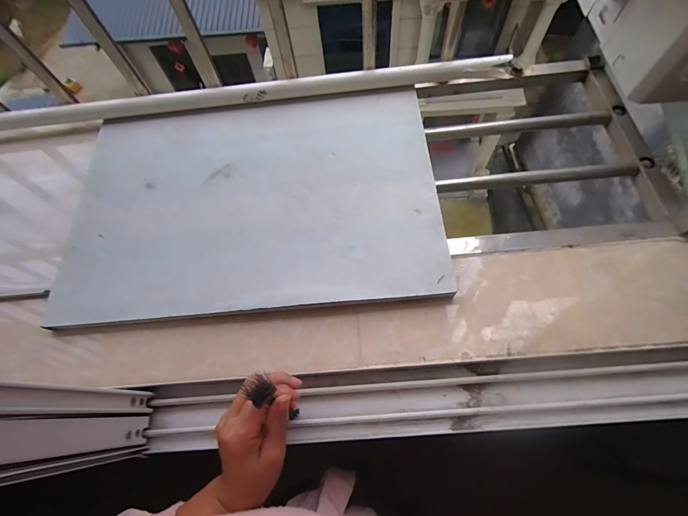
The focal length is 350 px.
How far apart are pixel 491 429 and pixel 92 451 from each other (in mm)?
368

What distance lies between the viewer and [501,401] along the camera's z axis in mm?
360

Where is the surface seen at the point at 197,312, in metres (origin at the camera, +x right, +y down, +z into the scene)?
(-0.167, 0.062, 0.395)

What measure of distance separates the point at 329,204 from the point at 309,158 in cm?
7.7

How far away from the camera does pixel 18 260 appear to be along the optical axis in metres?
0.930

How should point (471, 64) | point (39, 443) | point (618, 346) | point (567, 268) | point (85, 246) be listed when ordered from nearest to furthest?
point (39, 443)
point (618, 346)
point (567, 268)
point (85, 246)
point (471, 64)

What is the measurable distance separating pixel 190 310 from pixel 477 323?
12.75 inches

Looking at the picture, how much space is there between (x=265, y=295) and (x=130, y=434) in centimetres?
18.5

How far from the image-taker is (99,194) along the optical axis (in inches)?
18.09

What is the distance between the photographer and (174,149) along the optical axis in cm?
49.1

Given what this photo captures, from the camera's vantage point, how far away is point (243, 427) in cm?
29.5

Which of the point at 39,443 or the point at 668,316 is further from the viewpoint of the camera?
the point at 668,316

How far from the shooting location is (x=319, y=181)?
0.456 meters

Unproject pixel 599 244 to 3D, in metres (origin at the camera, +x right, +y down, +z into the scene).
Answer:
(0.306, -0.016, 0.413)

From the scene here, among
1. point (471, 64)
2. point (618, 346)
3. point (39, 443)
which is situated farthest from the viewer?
point (471, 64)

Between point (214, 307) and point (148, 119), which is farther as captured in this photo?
point (148, 119)

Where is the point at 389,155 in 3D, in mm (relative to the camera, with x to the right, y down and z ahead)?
(62, -138, 468)

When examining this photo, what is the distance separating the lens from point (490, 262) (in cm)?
41.5

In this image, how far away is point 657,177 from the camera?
0.442 metres

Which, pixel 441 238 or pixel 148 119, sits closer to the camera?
pixel 441 238

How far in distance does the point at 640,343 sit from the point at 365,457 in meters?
0.782

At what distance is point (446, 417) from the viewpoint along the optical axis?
35.5cm

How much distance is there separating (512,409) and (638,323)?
16.4cm
